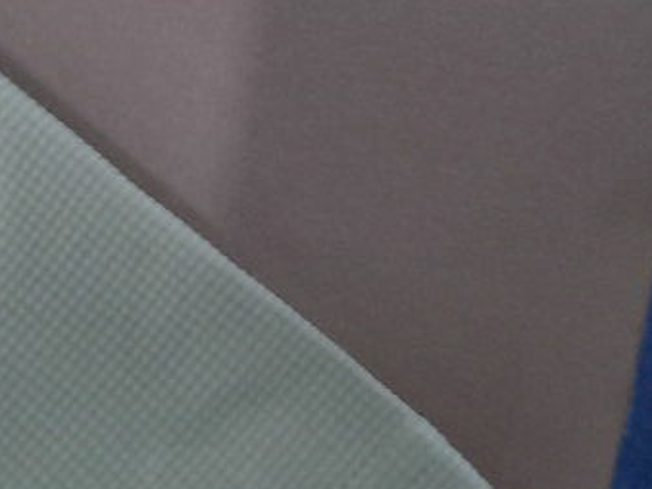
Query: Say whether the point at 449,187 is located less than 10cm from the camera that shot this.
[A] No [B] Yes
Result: [A] No
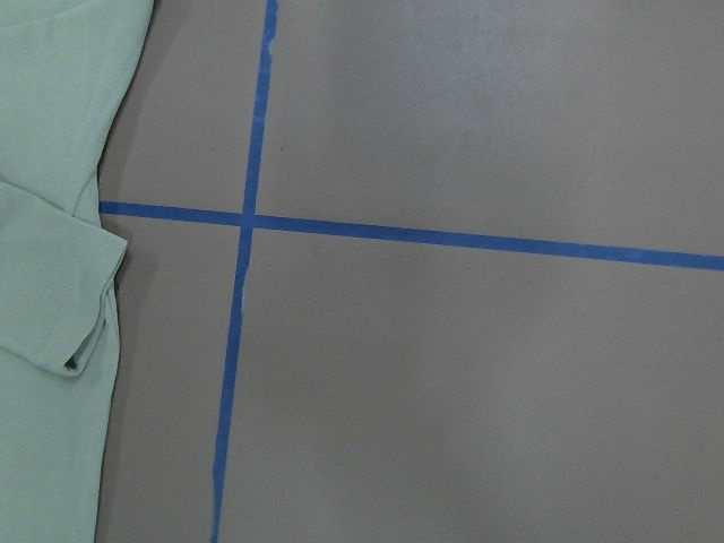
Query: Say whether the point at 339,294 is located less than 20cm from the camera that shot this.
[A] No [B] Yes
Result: [A] No
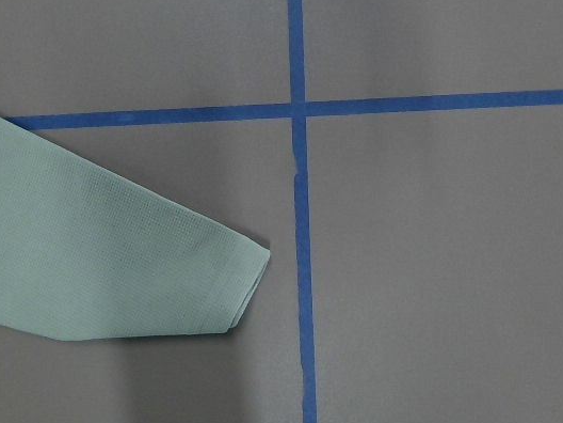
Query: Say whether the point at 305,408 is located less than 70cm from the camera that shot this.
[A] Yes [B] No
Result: [A] Yes
